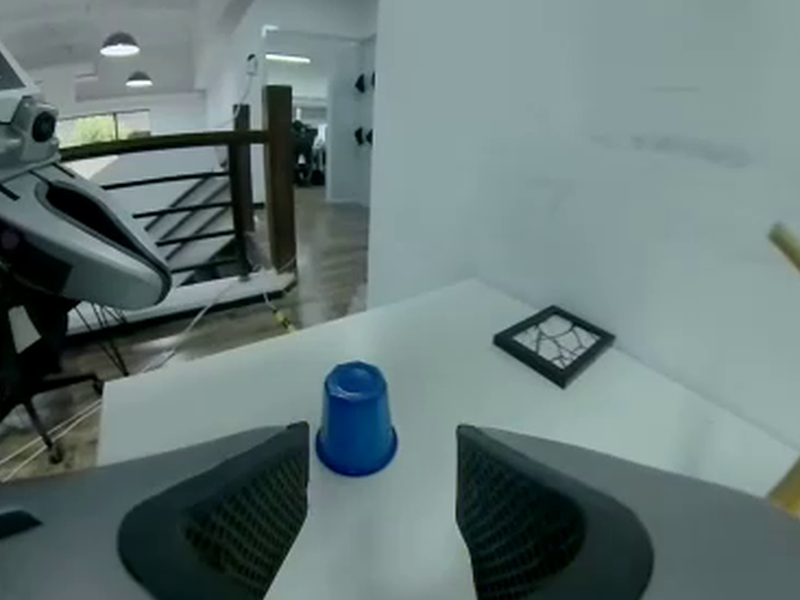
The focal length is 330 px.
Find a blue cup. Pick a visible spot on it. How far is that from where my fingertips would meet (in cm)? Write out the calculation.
Where the fingertips would meet: pixel (363, 424), depth: about 10.7 cm
Blue cup: pixel (356, 420), depth: about 23.7 cm
Ahead = object depth - fingertip depth = 23.7 - 10.7 = 13.0 cm
Right of the fingertips: about -1.4 cm
Down from the fingertips: about 6.2 cm
Distance = sqrt(ahead^2 + right^2 + down^2) = sqrt(13.0^2 + (-1.4)^2 + 6.2^2) = 14.5 cm
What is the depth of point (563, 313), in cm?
47.1
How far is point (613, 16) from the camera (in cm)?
31.6
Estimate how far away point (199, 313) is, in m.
1.859
